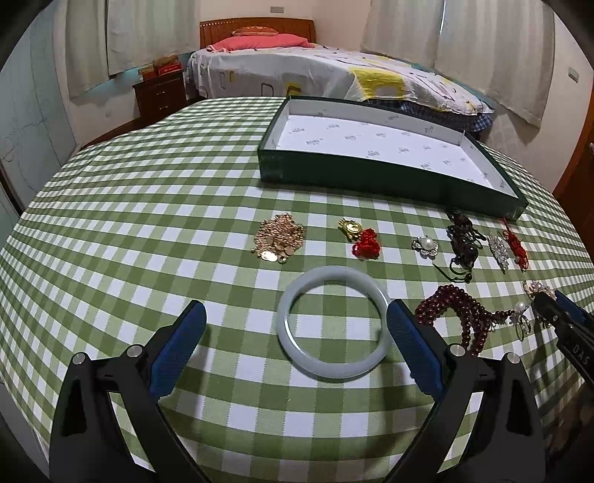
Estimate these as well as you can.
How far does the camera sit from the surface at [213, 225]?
17.2 centimeters

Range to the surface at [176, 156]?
24.6 centimeters

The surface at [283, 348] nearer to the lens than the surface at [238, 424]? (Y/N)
N

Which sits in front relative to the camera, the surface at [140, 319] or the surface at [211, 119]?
the surface at [140, 319]

